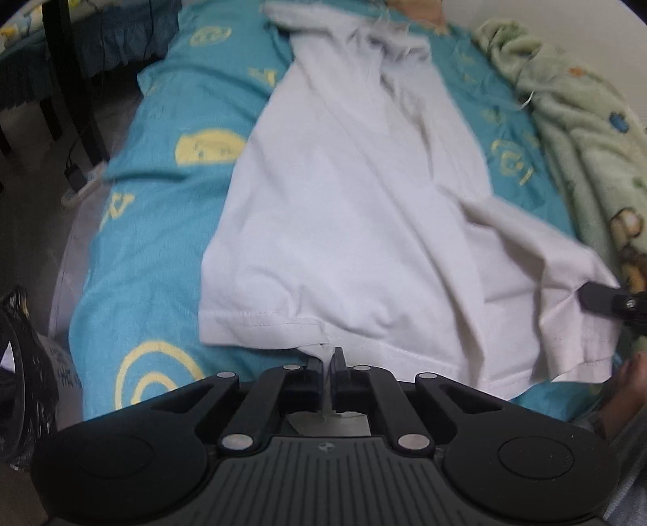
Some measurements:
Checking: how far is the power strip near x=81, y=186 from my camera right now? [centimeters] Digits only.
59.6

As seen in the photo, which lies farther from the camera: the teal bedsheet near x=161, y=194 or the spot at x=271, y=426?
teal bedsheet near x=161, y=194

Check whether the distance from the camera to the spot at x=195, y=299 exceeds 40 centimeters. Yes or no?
No

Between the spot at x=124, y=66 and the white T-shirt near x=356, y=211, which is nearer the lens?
white T-shirt near x=356, y=211

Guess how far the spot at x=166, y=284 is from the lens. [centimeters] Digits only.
19.1

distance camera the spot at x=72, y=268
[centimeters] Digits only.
54.9

